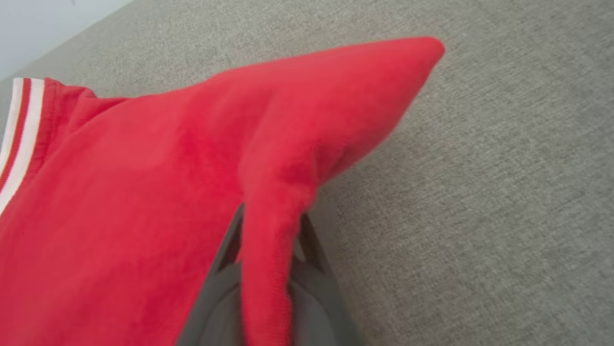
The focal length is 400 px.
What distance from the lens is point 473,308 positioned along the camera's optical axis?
0.373ft

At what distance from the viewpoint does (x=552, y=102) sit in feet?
0.456

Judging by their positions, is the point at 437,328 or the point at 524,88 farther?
the point at 524,88

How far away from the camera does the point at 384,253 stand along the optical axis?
5.07 inches

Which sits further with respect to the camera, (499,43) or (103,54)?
(103,54)

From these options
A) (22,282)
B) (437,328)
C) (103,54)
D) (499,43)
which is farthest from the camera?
(103,54)

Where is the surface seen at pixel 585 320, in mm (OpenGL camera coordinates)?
(71, -37, -104)

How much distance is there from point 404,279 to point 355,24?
0.121m

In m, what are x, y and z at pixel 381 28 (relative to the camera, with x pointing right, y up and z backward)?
(0.033, 0.065, -0.182)

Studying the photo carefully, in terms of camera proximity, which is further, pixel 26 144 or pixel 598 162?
pixel 26 144

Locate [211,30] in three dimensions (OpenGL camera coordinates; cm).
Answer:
(-5.5, 8.1, -22.4)

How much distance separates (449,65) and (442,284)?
8.7 cm

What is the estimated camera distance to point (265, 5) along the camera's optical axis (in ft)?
0.728

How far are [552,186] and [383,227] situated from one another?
5.2 cm

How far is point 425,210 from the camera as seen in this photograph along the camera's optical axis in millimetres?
132

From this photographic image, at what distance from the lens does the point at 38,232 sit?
0.466 feet

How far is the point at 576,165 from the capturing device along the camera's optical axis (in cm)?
12.5

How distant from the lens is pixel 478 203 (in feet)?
0.420

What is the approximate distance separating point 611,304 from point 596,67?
8.2 centimetres

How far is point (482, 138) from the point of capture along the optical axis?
13.9 centimetres

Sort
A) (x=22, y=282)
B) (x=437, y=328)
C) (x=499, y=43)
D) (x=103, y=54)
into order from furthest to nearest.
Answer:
(x=103, y=54) → (x=499, y=43) → (x=22, y=282) → (x=437, y=328)

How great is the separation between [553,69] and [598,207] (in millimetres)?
54
